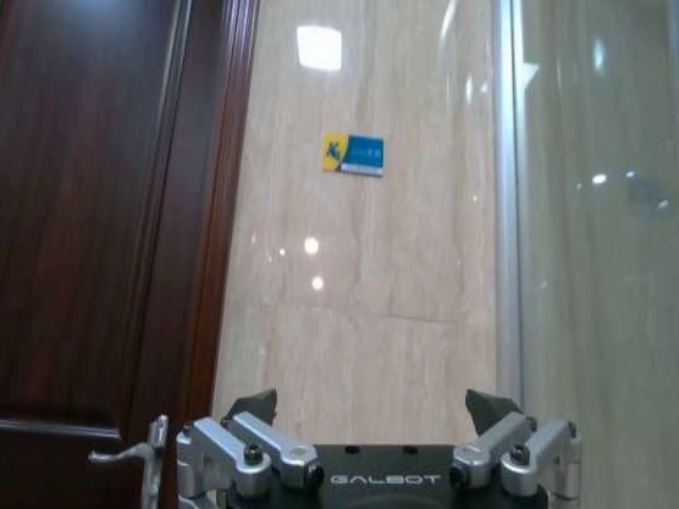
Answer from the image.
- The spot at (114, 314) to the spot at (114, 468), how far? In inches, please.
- 8.6 in
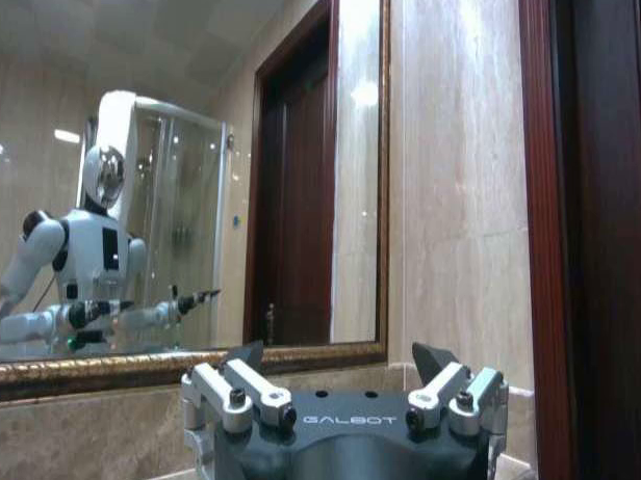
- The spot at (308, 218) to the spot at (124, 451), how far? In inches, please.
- 38.8 in
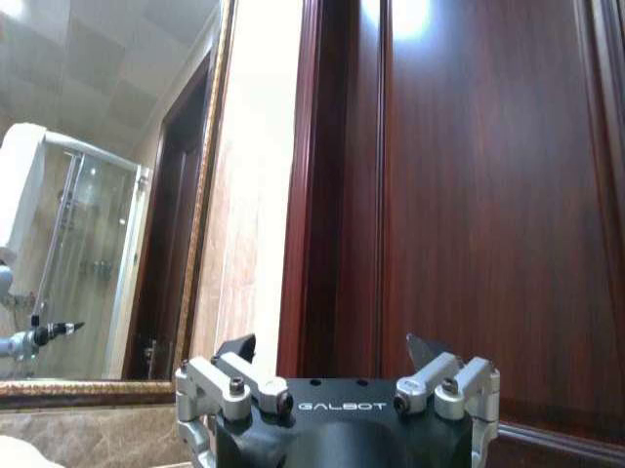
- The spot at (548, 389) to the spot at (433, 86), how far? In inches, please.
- 19.2 in
